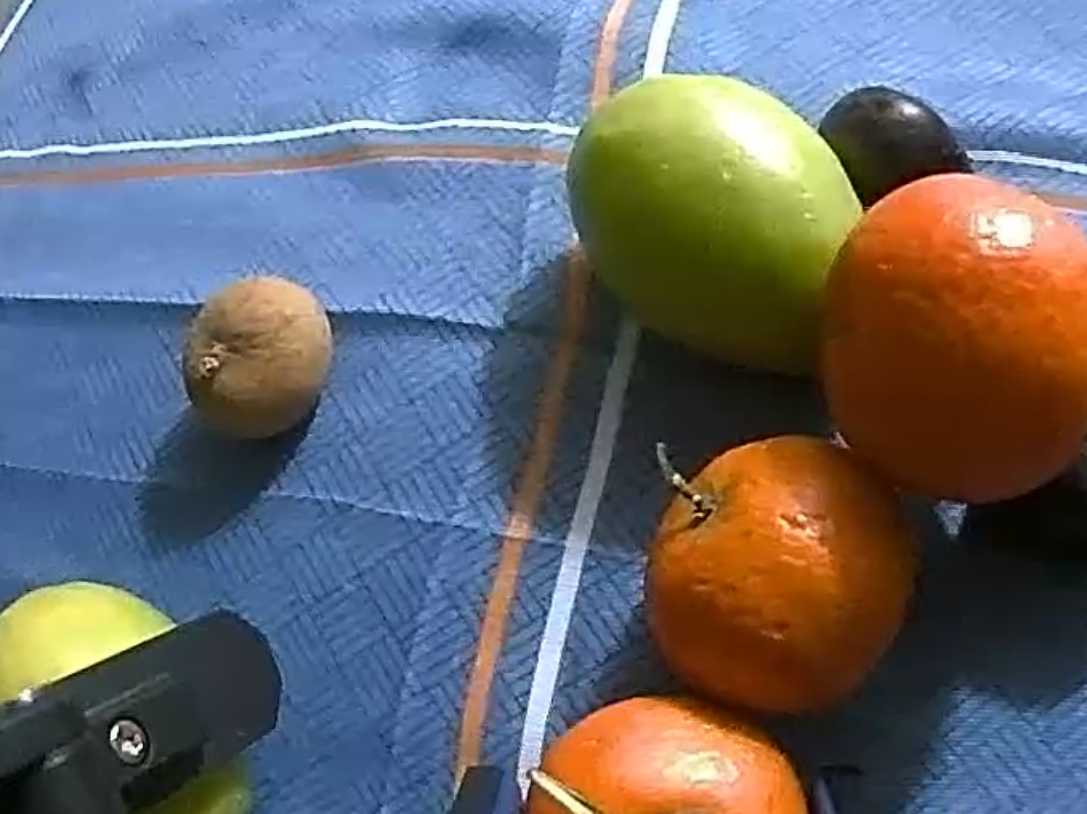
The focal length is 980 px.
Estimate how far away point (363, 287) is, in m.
0.167
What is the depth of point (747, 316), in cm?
13.4
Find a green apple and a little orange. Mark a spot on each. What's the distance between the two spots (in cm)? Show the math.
Green apple: pixel (717, 212), depth ≈ 12.8 cm
Little orange: pixel (779, 574), depth ≈ 11.2 cm
Gap in the image plane ≈ 4.9 cm
Depth gap = 12.8 − 11.2 = 1.6 cm
Straight-line distance = √(gap in the image plane² + depth gap²) = √(4.9² + 1.6²) = 5.2 cm
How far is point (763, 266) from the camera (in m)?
0.129
